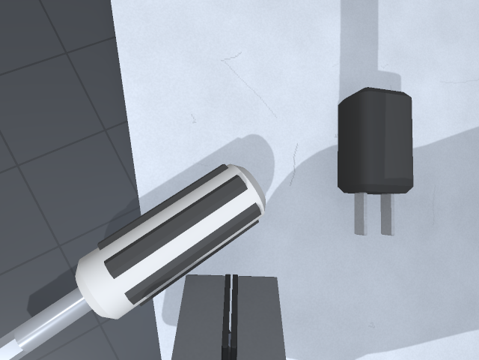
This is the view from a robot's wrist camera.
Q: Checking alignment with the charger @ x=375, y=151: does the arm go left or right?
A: right
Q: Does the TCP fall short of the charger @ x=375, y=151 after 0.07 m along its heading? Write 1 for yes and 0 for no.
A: 0
